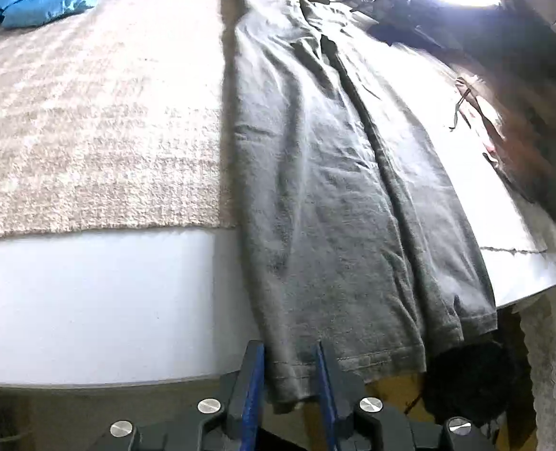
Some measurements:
Between the white mattress near (81, 312) and the spot at (138, 216), how far is it? A rough figure will do. Tell me briefly.
About 6cm, straight-line.

What distance is the white mattress near (81, 312) from the camera at? A rough figure will do. Tell me briefly.
That's 11cm.

From the camera, how far is the spot at (75, 242)? A rough figure will do. Tell me briefly.
Roughly 13cm.

Range to the spot at (174, 185)? A rough figure will do. Tell me briefly.
The camera is 16cm from the spot at (174, 185).

How far is the spot at (115, 195) from me, looking through this camera? A rough figure will do. Tell me briefly.
It's 15cm away.

Please tell me the depth of the spot at (238, 299) as seen from the camera. A rough figure will do. Tell me briefly.
14cm or so.

Please report the distance between the lens and the spot at (383, 191). A rough figure will do. Tell me briefly.
It's 21cm away.

Which has the larger depth value, the spot at (303, 199) or the spot at (138, 216)? Tell me briefly.
That's the spot at (303, 199).

